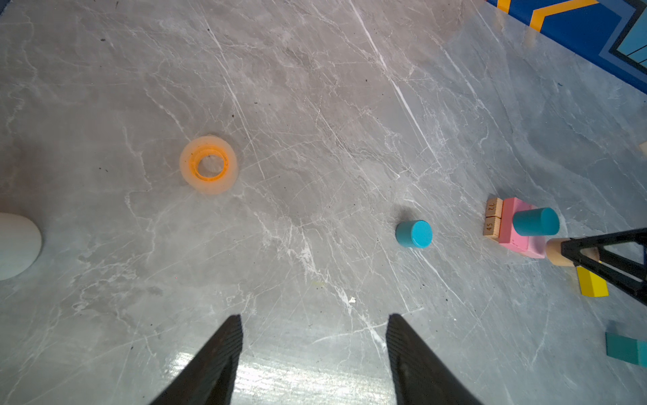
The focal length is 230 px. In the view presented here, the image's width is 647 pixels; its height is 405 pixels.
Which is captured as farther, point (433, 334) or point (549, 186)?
point (549, 186)

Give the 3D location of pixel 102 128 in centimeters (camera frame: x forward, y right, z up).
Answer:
(21.8, -20.5, 6.3)

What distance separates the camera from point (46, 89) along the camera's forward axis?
21.2cm

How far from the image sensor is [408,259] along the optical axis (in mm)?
275

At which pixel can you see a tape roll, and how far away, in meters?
(209,164), 0.236 meters

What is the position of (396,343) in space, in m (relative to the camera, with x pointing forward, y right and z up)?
(0.087, 0.031, -0.052)

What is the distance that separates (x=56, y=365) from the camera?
0.181 metres

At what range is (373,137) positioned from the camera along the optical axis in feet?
0.961

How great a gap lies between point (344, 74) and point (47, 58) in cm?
30.8

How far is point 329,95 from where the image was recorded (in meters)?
0.287

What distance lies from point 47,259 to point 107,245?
0.043 meters

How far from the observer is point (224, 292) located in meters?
0.220

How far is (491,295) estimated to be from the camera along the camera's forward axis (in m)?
0.295

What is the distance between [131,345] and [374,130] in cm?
32.5

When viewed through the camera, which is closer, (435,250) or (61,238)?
(61,238)

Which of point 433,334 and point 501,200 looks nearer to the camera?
point 433,334

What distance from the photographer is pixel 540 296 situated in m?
0.316

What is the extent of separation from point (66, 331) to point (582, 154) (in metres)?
0.724
